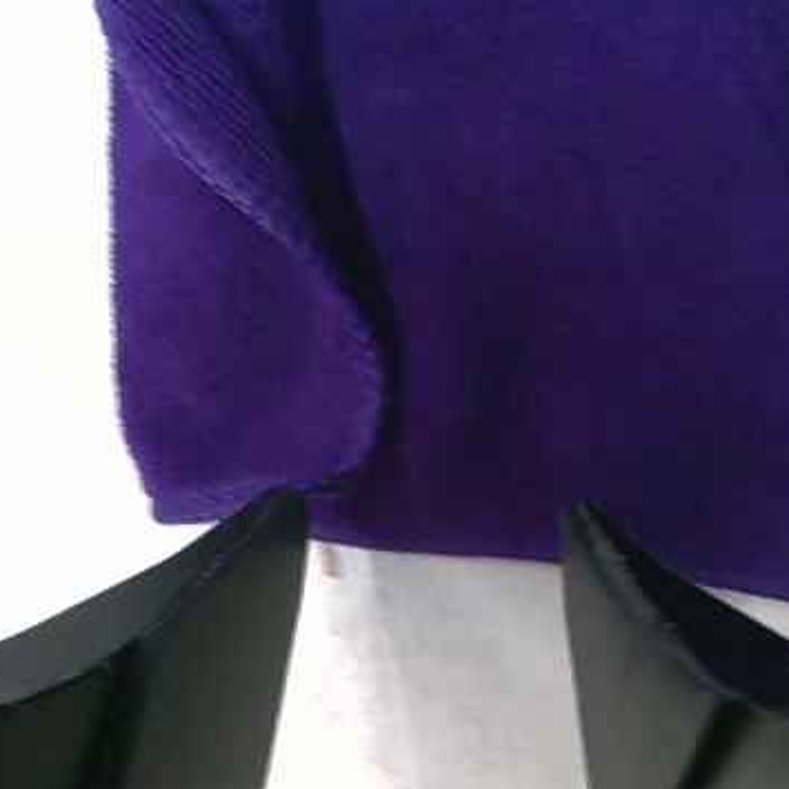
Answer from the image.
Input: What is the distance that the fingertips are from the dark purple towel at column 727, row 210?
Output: 6.9 cm.
